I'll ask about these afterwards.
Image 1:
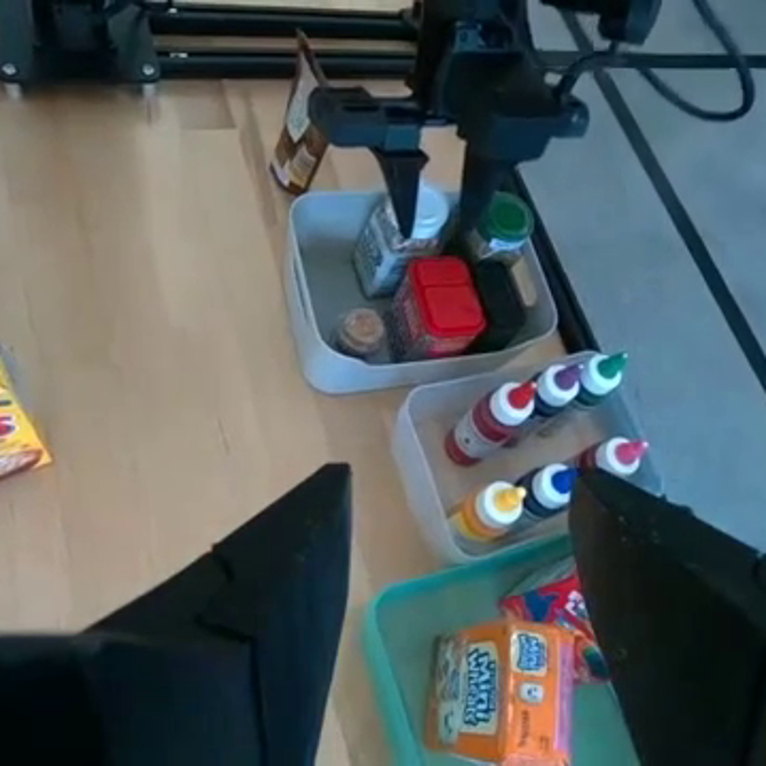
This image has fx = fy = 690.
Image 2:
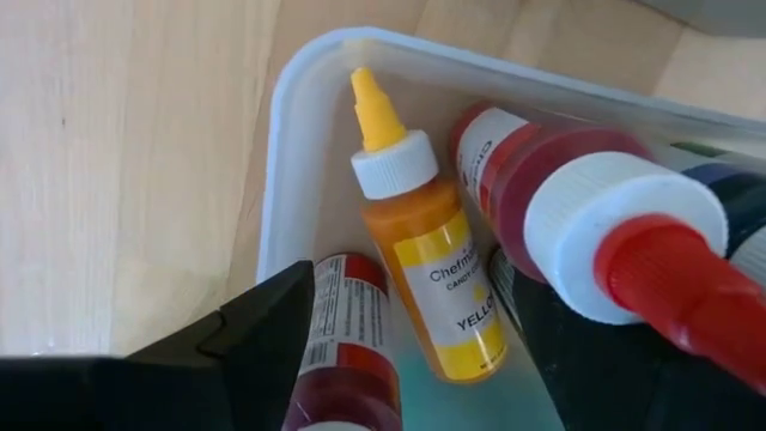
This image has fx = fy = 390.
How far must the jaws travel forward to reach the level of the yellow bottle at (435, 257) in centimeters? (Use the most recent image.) 1.6
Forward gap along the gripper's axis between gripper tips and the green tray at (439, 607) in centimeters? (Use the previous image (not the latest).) 30.5
